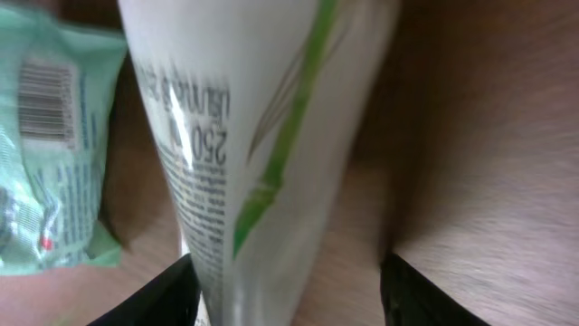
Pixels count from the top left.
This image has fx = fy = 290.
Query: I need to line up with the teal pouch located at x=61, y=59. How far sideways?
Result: 6.8 centimeters to the left to line up with the teal pouch located at x=61, y=59.
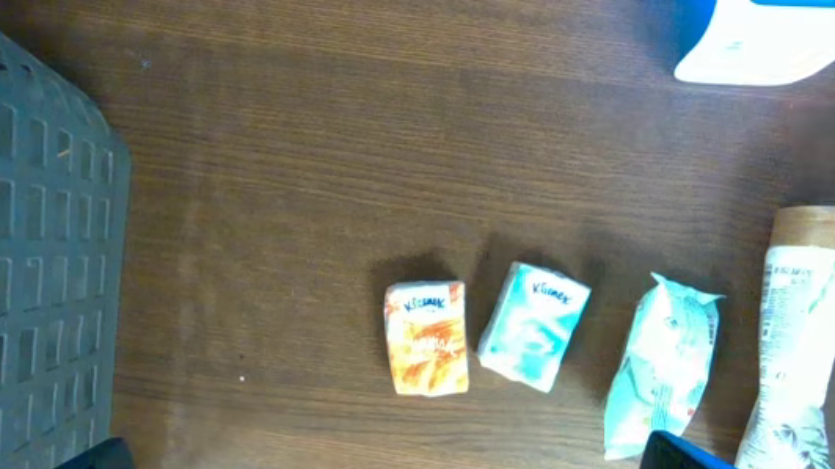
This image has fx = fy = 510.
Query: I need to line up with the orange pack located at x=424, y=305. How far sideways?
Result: 2.1 centimeters to the right to line up with the orange pack located at x=424, y=305.
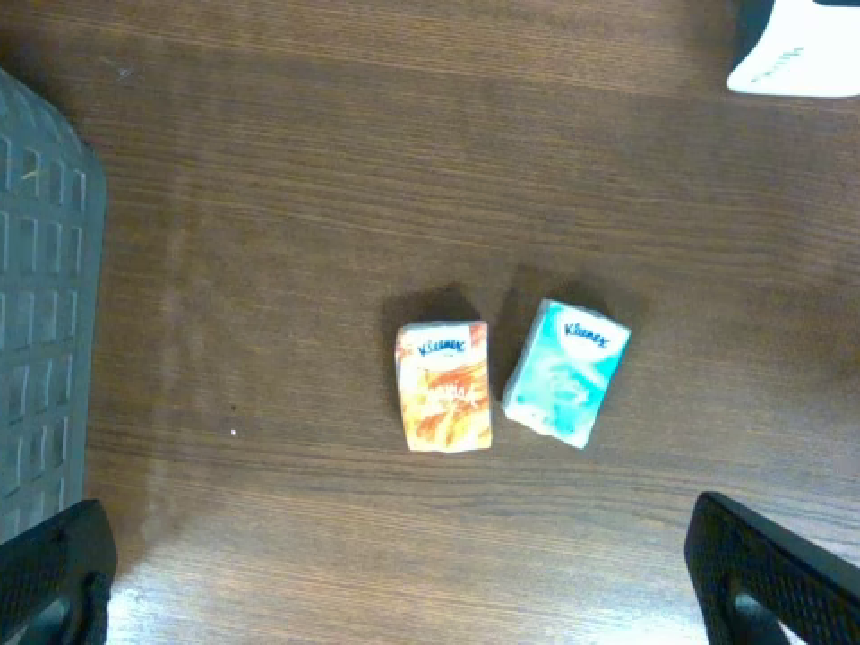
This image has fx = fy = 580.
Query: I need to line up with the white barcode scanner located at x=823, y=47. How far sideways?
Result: 22.0 centimeters to the right to line up with the white barcode scanner located at x=823, y=47.
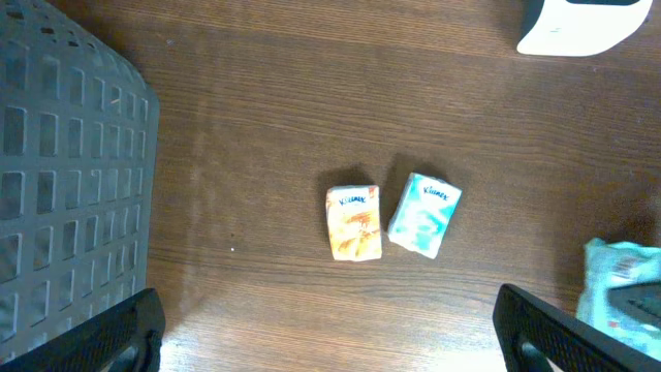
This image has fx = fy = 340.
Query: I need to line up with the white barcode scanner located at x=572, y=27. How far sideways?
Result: 22.0 centimeters to the right to line up with the white barcode scanner located at x=572, y=27.
